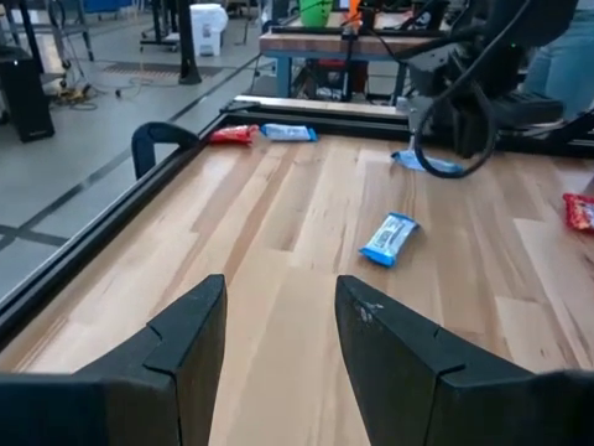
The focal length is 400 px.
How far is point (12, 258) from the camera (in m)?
1.83
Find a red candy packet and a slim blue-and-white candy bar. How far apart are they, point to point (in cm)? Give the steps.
Red candy packet: pixel (239, 134), depth ≈ 62.8 cm
Slim blue-and-white candy bar: pixel (383, 248), depth ≈ 38.4 cm
Offset across the image ≈ 21.8 cm
Depth offset = 62.8 - 38.4 = 24.4 cm
Straight-line distance = √(offset across the image² + depth offset²) = √(21.8² + 24.4²) = 32.7 cm
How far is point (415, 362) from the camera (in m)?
0.07
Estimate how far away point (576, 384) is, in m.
0.04
